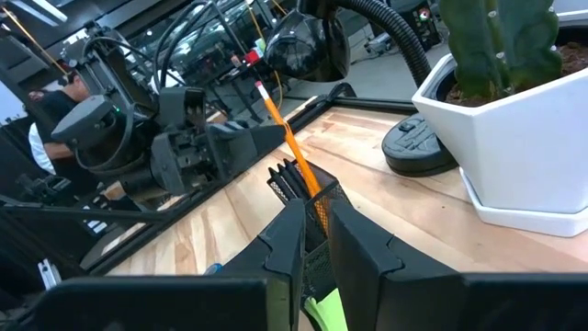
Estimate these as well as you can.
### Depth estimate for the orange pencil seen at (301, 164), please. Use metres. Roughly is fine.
Roughly 0.32m.

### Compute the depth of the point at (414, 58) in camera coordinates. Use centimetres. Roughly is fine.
The camera is 33cm from the point at (414, 58).

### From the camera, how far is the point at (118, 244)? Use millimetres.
The point at (118, 244) sits about 740mm away.

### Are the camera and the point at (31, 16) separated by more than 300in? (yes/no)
no

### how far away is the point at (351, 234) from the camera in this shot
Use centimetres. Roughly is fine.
Its depth is about 8cm.

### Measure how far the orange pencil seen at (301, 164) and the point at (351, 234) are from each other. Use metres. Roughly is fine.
Just about 0.24m.

